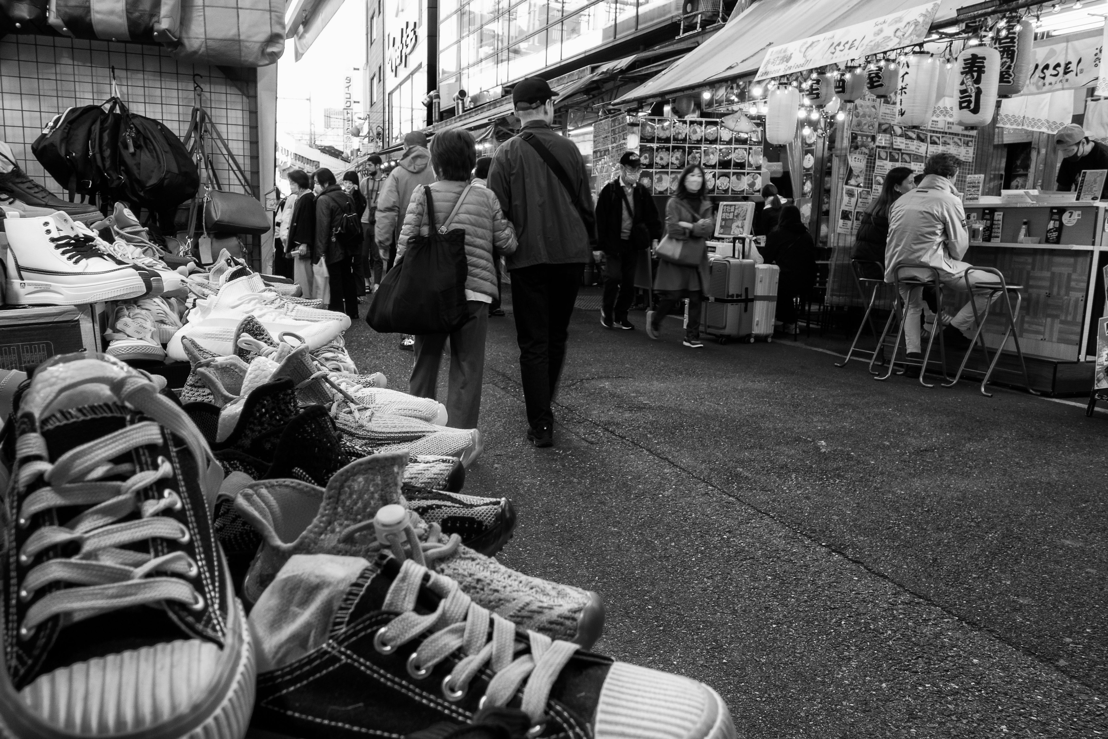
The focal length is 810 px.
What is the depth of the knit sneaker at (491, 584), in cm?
83.2
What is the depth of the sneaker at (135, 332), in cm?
197.9
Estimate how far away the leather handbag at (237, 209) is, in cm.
377.0
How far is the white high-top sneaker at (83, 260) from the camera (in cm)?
187.0
